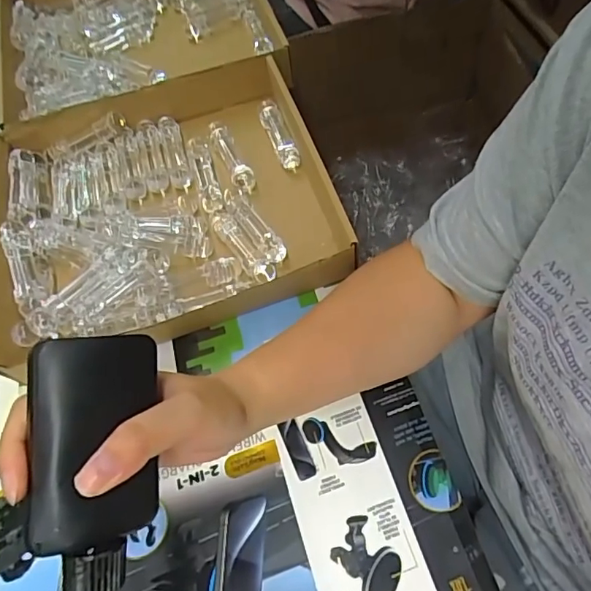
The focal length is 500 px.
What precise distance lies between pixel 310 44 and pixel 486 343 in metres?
0.56

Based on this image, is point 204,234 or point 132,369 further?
point 204,234

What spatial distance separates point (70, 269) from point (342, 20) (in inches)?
23.71

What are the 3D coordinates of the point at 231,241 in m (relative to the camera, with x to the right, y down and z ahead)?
(-0.061, -0.053, 0.488)

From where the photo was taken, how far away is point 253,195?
530 millimetres

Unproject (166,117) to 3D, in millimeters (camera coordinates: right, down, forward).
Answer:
(-146, -203, 564)

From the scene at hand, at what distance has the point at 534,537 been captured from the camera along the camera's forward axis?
0.44m

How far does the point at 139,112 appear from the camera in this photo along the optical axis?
55.5 centimetres

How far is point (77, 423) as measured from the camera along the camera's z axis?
0.23 m

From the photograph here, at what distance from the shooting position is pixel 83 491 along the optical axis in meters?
0.23

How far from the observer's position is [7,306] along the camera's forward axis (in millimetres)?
443

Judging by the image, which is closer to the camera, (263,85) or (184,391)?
(184,391)

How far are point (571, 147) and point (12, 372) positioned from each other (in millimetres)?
433

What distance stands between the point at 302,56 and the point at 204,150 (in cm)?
37.4

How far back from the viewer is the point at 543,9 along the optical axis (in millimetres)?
1306

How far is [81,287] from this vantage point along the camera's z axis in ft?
1.47

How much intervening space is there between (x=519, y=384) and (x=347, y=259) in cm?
16.6

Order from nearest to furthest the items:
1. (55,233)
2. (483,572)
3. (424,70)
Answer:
(483,572), (55,233), (424,70)

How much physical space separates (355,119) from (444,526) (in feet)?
2.56

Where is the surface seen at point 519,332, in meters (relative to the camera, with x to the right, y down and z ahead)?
(0.157, 0.025, 0.344)

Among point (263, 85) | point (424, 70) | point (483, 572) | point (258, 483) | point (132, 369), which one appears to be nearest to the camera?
point (132, 369)

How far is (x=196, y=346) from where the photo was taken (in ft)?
1.50

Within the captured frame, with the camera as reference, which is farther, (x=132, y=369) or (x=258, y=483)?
(x=258, y=483)
